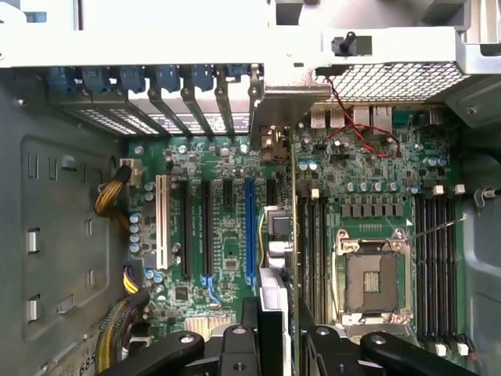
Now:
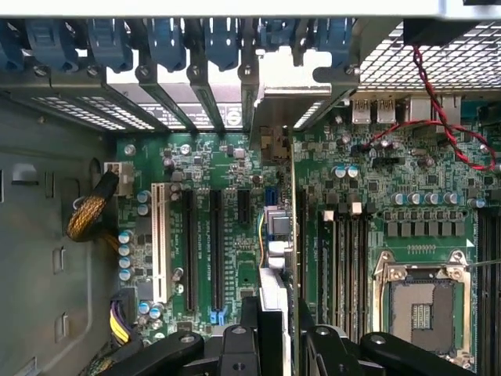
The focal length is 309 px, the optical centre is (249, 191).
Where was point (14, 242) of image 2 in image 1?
[62, 209]
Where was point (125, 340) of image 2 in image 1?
[135, 293]
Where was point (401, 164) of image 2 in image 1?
[353, 159]
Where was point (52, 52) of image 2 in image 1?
[96, 81]
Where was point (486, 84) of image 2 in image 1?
[406, 98]
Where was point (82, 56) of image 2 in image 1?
[113, 83]
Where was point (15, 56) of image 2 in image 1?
[71, 84]
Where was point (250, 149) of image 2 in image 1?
[233, 149]
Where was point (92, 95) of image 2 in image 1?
[117, 108]
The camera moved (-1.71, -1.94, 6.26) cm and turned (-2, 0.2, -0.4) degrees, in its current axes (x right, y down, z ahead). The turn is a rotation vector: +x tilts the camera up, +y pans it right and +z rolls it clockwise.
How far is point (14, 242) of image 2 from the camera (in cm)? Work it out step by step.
Match in image 1: (62, 209)
Lens distortion: small
With the camera's turn undone = (62, 209) rotated by (2, -0.2, 0.4) degrees = (61, 197)
Parallax in x = 61 − 14 = 47 px
Pixels from centre = 61 − 249 = -188 px
Depth = (focal length × move right − pixels from centre × move ahead) ÷ parallax = (309 × (-1.71) − (-188) × 6.26) ÷ 47 = (-528.39 − (-1176.88)) ÷ 47 = 648.49 ÷ 47 = 13.8 cm
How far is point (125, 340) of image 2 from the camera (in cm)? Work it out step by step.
Match in image 1: (135, 293)
Lens distortion: small
With the camera's turn undone = (135, 293) rotated by (2, -0.2, 0.4) degrees = (134, 281)
Parallax in y = 281 − 340 = -59 px
Pixels from centre = 281 − 191 = 90 px
Depth = (focal length × move down − pixels from centre × move ahead) ÷ parallax = (309 × (-1.94) − 90 × 6.26) ÷ (-59) = (-599.46 − 563.4) ÷ (-59) = -1162.86 ÷ (-59) = 19.7 cm
